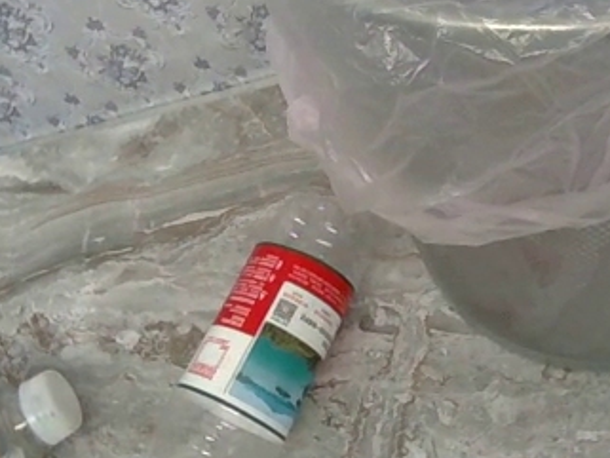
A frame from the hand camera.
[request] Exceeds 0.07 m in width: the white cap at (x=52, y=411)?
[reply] Nope
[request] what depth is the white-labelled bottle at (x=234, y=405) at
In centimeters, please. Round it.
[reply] 37 cm
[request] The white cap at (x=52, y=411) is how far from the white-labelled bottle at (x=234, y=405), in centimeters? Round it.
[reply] 12 cm
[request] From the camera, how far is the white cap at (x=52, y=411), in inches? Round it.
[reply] 16 in
